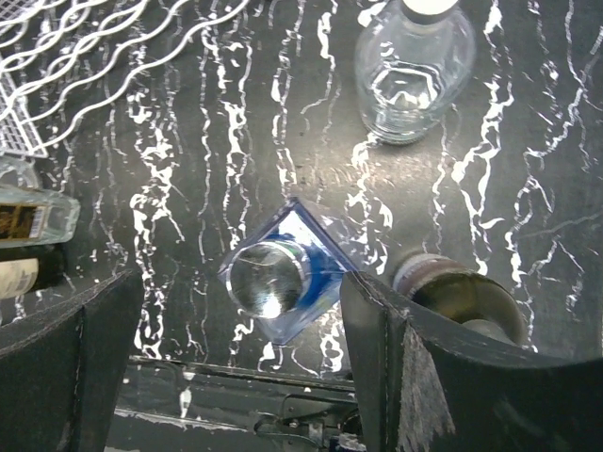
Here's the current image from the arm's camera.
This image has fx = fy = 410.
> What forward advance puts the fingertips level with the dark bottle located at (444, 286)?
Still 2.5 in.
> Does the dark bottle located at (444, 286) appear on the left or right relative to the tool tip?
right
